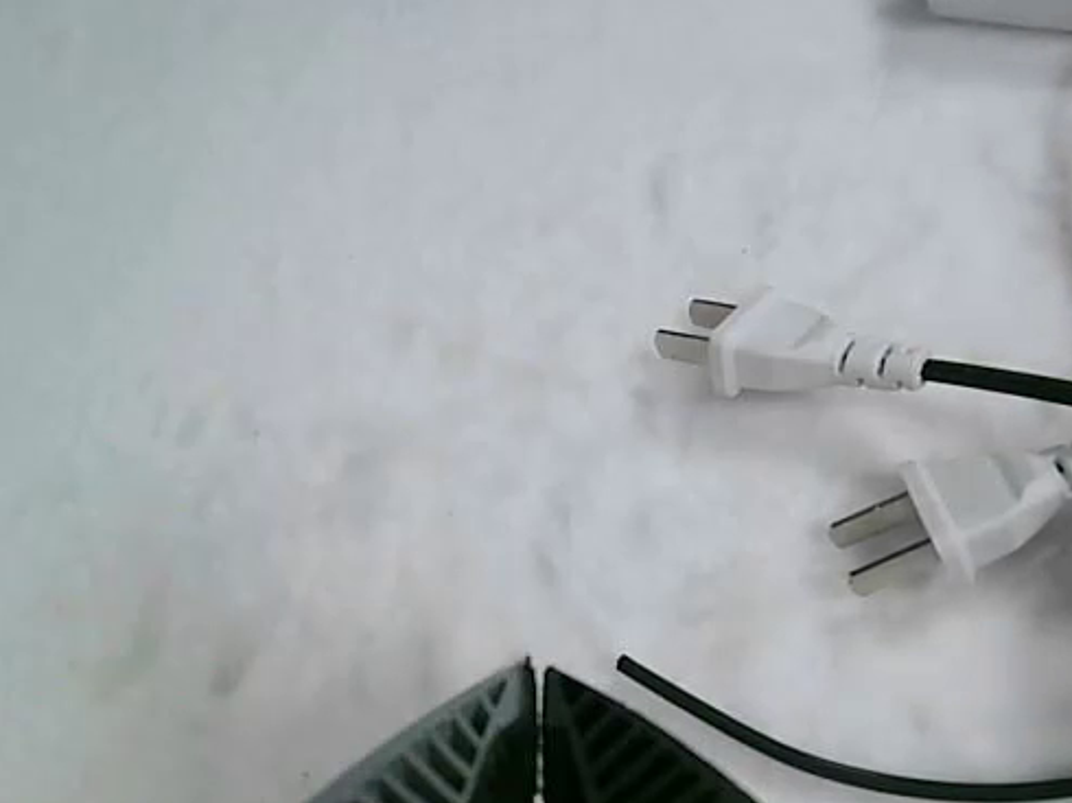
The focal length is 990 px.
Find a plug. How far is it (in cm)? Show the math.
Position in the image: (974, 506)
Endpoints: (985, 454), (1003, 555)
Span in the image = sqrt((1003 - 985)^2 + (555 - 454)^2) = 103 px
Real span: about 1.7 cm
Distance = focal length * real span / span in the image = 990 * 1.7 / 103 = 16.3 cm
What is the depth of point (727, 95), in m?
0.20
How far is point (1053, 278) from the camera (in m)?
0.17
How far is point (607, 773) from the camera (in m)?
0.11
